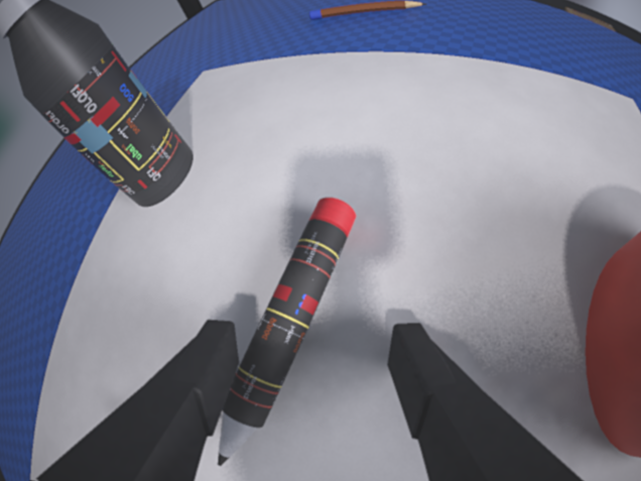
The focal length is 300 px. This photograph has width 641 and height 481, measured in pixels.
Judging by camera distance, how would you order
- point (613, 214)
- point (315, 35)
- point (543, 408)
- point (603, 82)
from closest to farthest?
point (543, 408), point (613, 214), point (603, 82), point (315, 35)

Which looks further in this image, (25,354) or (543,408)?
(25,354)

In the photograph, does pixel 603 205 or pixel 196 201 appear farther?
pixel 196 201

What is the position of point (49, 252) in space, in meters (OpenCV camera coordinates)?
(-0.230, 0.010, 0.181)

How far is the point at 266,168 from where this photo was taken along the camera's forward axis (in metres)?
0.149

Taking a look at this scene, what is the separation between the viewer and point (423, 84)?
154 mm

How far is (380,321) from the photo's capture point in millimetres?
102

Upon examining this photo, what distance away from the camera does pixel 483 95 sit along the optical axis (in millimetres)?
141

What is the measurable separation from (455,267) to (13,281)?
1.216ft

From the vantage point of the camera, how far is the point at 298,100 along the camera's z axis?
0.561 ft

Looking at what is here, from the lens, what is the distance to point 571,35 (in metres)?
0.162

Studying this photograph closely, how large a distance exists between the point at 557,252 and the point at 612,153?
0.280 feet

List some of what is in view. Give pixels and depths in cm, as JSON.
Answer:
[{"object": "marker", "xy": [284, 324], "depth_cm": 9.4}, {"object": "bottle", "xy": [94, 98], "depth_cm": 9.6}, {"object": "pencil", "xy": [363, 8], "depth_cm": 22.1}]

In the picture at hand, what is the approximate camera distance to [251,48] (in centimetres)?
23.5

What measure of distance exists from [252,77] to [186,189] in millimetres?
107

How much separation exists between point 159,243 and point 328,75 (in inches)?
5.82

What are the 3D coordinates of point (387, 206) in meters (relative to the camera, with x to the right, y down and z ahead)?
(0.028, -0.014, 0.123)

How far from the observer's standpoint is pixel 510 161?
118 mm
